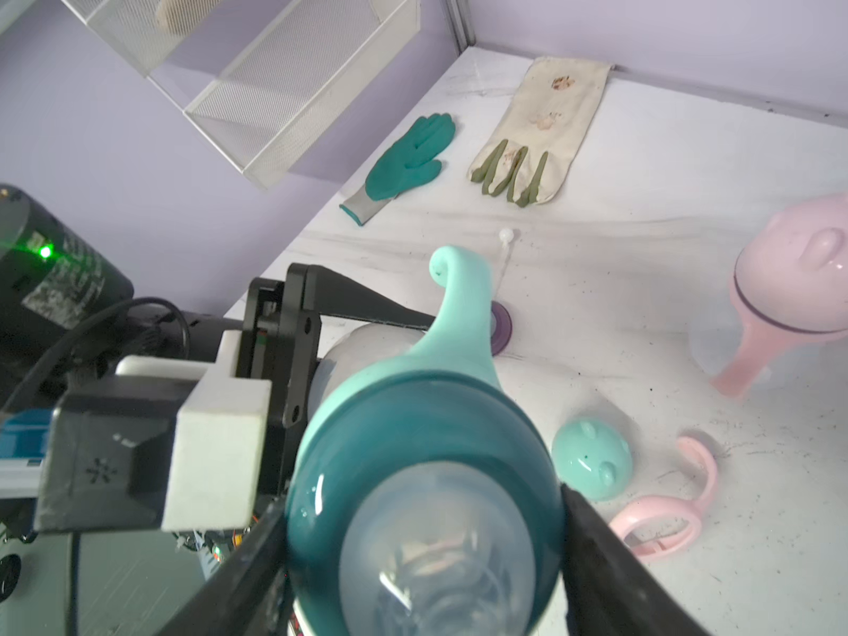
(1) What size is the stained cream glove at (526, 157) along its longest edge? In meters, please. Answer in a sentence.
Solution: The span of the stained cream glove at (526, 157) along its longest direction is 0.227 meters.
